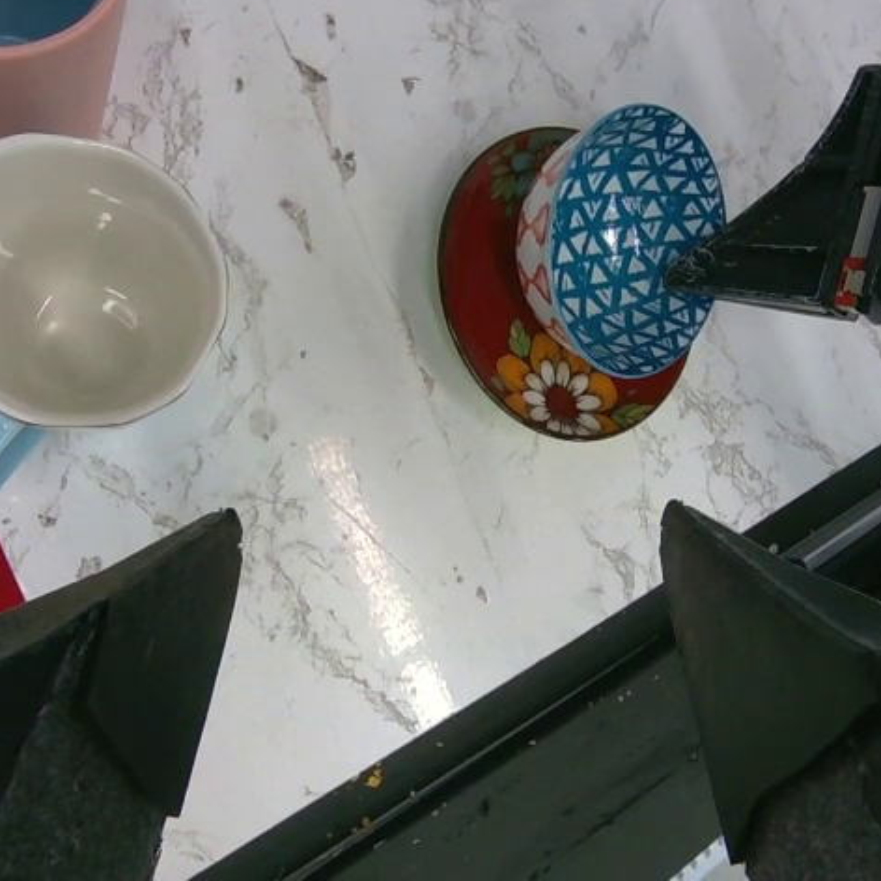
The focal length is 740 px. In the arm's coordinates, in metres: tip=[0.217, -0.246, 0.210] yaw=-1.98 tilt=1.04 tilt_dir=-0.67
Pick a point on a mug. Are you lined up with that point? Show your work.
Mug: at (58, 280)
Going straight down, the gripper lands at: (273, 520)
Offset right in the picture ≈ -0.090 m
Offset up in the picture ≈ 0.097 m
Picture right, in the arm's axes = (cos(yaw), sin(yaw)) = (cos(-1.98), sin(-1.98)) = (-0.398, -0.917)
Picture up, in the arm's axes = (-sin(yaw), cos(yaw)) = (0.917, -0.398)
Move = offset right × picture right + offset up × picture up = -0.090 × (-0.398, -0.917) + 0.097 × (0.917, -0.398) = (0.125, 0.044) m
Goal = tip + move = (0.217, -0.246) + (0.125, 0.044) = (0.342, -0.202) m
Distance to move = √(0.125² + 0.044²) = 0.133 m
Lined up (within 0.02 m)? 0.133 ≥ 0.02, so no
